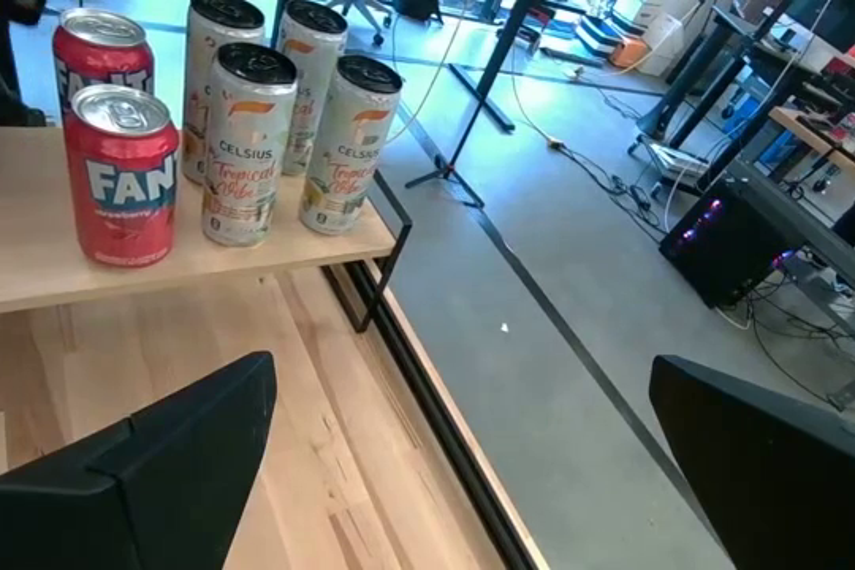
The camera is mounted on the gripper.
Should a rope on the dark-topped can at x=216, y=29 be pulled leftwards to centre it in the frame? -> No.
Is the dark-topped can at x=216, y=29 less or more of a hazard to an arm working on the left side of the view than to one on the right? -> More.
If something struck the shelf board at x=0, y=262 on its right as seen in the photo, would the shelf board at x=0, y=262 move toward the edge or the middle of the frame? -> The edge.
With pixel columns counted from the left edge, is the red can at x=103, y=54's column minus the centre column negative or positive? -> Negative.
